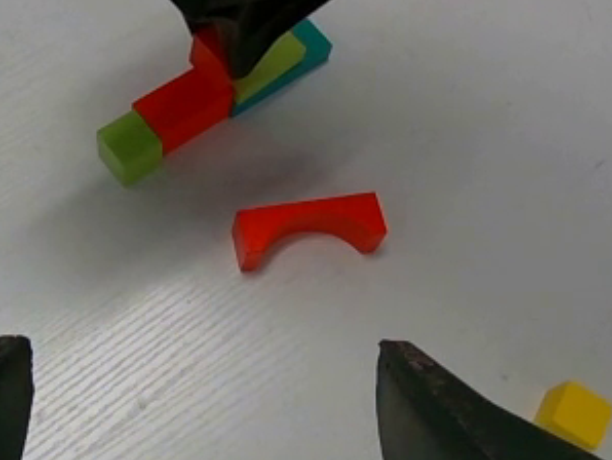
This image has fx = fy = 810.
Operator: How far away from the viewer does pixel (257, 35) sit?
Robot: 37.8 centimetres from the camera.
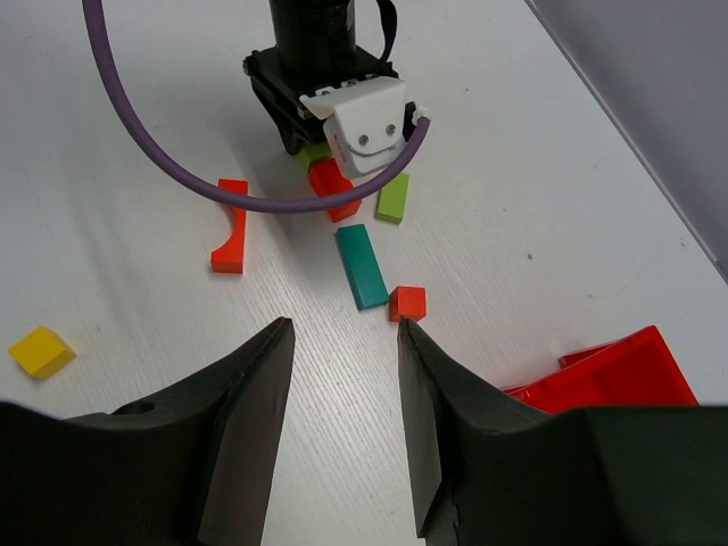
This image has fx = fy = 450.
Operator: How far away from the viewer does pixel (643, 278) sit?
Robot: 47.5 centimetres from the camera.
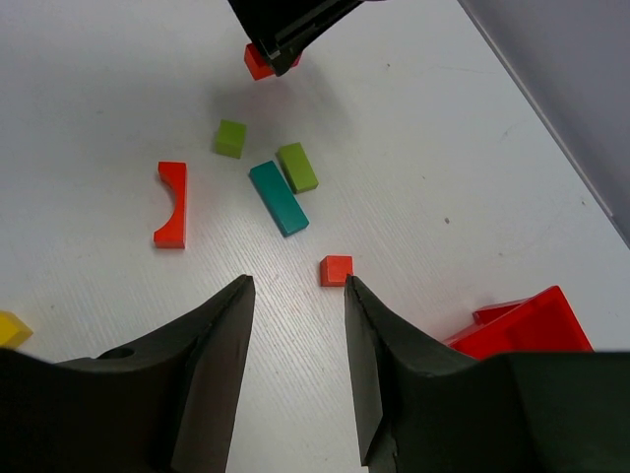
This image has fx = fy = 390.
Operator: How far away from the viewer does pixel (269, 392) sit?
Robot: 33.7 centimetres from the camera.
